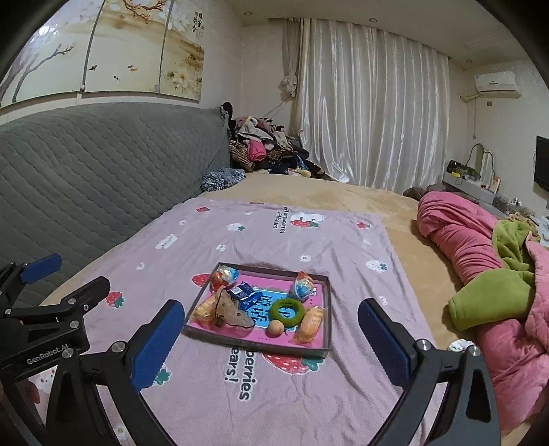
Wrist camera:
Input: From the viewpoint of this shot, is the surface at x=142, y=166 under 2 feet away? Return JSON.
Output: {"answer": false}
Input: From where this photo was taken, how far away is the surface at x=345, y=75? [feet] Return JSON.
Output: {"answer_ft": 6.1}
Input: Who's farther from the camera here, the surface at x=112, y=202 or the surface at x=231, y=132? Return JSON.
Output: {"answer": "surface at x=231, y=132"}
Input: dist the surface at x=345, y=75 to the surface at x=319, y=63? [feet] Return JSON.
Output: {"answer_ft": 1.1}
